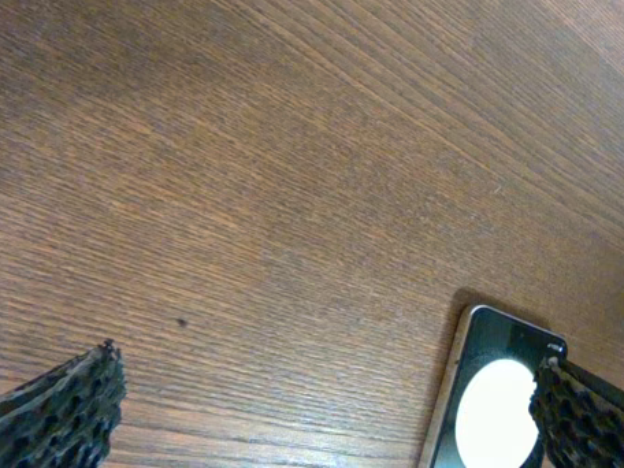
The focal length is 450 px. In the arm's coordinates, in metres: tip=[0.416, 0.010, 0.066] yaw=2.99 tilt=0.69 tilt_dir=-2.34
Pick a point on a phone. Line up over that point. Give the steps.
Phone: at (483, 434)
Going straight down, the gripper lands at: (242, 328)
Error right in the image ≈ 0.116 m
Error up in the image ≈ -0.054 m
Image right, in the arm's axes = (cos(yaw), sin(yaw)) = (cos(2.99), sin(2.99)) = (-0.989, 0.151)
Image up, in the arm's axes = (-sin(yaw), cos(yaw)) = (-0.151, -0.989)
Move = error right · image right + error up · image up = 0.116 · (-0.989, 0.151) + (-0.054) · (-0.151, -0.989) = (-0.107, 0.071) m
Target = tip + move = (0.416, 0.010) + (-0.107, 0.071) = (0.309, 0.081) m
Length of the move = √((-0.107)² + 0.071²) = 0.128 m
Lined up before the move (within 0.02 m)? 0.128 ≥ 0.02, so no
